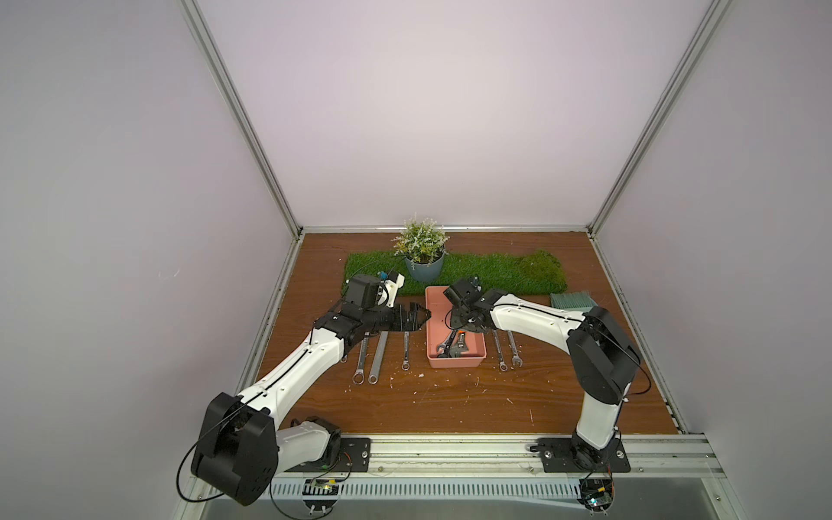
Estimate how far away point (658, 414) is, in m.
0.812
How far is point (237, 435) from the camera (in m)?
0.461
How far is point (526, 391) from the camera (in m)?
0.845
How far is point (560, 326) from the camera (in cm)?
52.4
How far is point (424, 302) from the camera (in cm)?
92.5
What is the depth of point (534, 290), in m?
1.039
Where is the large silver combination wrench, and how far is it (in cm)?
(373, 378), 86.5 cm
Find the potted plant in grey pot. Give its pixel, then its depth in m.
(422, 242), 0.949 m
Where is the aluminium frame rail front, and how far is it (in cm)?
(448, 458), 75.5 cm
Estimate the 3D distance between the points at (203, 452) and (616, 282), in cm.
122.1
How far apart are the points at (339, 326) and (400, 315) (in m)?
0.163
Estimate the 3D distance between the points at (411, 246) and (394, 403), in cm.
44.2
